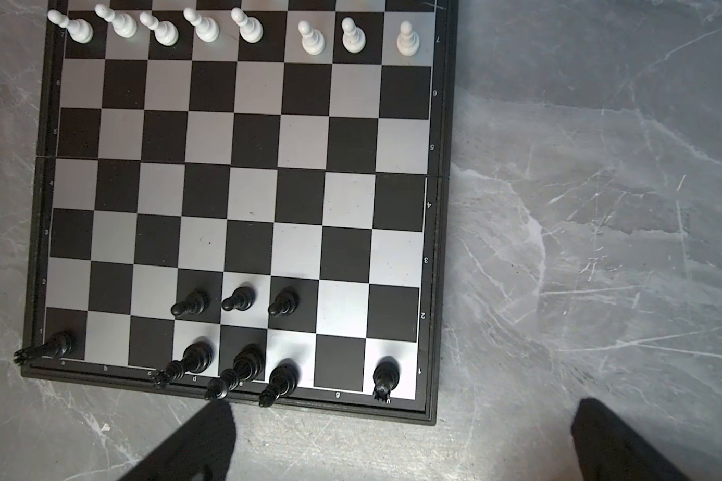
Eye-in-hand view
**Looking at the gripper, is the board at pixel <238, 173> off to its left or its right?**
left

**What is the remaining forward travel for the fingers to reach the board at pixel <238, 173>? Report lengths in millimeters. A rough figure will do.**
approximately 181mm

